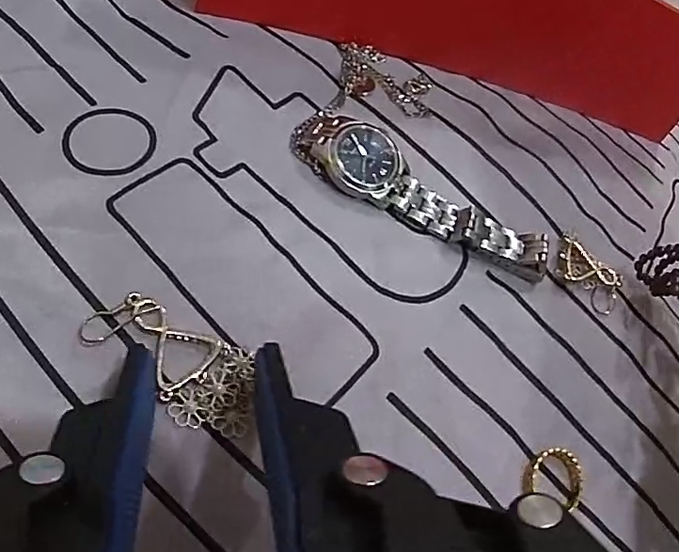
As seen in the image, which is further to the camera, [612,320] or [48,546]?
[612,320]

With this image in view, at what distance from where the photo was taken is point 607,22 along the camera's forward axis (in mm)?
192

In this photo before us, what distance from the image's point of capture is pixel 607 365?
17.5 centimetres

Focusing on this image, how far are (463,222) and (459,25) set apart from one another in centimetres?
7.8

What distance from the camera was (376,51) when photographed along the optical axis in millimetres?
206

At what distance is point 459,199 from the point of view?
18.4 cm

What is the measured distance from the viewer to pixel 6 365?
0.11m

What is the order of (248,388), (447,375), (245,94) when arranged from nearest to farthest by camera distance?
(248,388), (447,375), (245,94)

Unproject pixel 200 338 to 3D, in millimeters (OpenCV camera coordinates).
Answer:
(-32, 15, 132)

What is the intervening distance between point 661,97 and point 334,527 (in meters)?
0.24

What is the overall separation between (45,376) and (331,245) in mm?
82

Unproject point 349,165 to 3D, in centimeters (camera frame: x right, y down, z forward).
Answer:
(0.3, -3.2, 16.7)

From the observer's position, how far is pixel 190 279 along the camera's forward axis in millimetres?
138

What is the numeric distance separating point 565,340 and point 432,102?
95 millimetres

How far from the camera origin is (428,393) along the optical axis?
148mm

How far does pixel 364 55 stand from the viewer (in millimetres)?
202

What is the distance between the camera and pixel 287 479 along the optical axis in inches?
3.34

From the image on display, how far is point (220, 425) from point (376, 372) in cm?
4.2

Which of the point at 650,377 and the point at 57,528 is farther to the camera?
the point at 650,377

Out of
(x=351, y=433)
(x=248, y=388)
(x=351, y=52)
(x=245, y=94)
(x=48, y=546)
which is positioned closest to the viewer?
(x=48, y=546)

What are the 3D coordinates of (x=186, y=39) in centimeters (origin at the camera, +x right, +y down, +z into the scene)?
(-4.9, -7.9, 17.7)

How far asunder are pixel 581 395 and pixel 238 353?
106 mm

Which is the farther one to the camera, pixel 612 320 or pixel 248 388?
pixel 612 320
